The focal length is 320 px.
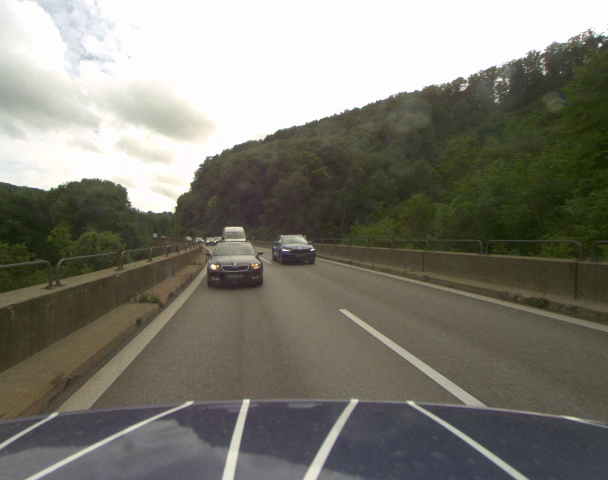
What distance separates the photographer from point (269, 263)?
19629 millimetres

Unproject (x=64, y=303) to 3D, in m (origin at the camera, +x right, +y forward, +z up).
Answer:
(-3.43, 4.02, -0.90)

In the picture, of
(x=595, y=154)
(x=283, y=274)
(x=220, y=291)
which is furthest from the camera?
(x=595, y=154)

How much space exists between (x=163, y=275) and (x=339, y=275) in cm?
716

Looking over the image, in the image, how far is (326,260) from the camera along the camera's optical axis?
2048 cm

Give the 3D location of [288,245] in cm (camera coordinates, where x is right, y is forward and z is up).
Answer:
(-118, 1949, -34)

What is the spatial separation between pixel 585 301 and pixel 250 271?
8070mm

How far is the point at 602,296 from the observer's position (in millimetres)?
6655

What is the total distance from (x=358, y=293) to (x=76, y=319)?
23.8ft

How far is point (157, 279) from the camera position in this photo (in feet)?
29.4

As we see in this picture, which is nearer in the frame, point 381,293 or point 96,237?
point 381,293

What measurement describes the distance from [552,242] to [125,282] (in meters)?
21.4

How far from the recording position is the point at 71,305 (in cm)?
414

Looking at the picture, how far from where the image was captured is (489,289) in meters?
9.16

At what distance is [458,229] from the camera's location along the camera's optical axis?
1115 inches

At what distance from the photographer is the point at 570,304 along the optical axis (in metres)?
7.20

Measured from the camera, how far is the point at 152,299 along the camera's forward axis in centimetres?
736

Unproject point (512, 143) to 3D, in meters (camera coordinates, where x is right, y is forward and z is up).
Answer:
(25.05, 45.26, 12.05)

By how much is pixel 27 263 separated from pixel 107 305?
33.1 m

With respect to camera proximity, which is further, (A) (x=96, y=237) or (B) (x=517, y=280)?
(A) (x=96, y=237)

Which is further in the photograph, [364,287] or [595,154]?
[595,154]

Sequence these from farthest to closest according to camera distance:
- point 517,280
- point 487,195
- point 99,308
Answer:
point 487,195 > point 517,280 > point 99,308

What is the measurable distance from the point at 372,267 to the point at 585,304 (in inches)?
300
